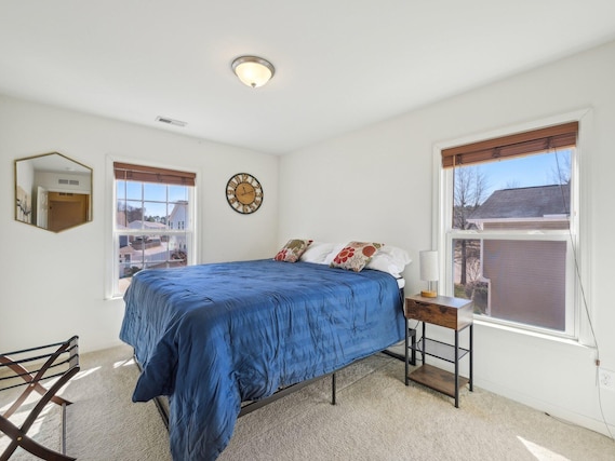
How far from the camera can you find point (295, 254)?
3.53 metres

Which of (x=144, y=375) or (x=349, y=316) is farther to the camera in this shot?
(x=349, y=316)

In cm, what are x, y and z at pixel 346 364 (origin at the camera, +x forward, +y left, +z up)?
(212, -28, -96)

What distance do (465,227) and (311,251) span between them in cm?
163

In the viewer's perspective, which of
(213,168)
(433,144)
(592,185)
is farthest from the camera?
(213,168)

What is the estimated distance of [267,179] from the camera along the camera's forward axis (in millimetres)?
4484

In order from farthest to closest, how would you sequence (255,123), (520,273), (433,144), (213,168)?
(213,168) → (255,123) → (433,144) → (520,273)

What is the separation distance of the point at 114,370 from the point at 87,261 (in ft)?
3.77

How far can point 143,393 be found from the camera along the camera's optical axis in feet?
4.88

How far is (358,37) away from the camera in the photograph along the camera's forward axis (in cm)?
182

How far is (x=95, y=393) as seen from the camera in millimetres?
2186

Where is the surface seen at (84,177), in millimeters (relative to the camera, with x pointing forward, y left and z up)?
(2941, 2266, 537)

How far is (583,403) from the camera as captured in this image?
1940 millimetres

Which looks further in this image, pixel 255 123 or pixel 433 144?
pixel 255 123

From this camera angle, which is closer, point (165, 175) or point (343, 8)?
point (343, 8)

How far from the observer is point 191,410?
140cm

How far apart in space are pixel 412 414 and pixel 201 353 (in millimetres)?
1513

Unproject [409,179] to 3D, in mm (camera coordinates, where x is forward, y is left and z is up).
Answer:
(2917, -996, 499)

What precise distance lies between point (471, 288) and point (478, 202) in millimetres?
743

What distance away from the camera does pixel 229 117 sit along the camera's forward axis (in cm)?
304

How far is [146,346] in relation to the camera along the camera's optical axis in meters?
2.05

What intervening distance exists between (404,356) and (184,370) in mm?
1952

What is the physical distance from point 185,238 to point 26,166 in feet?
5.37
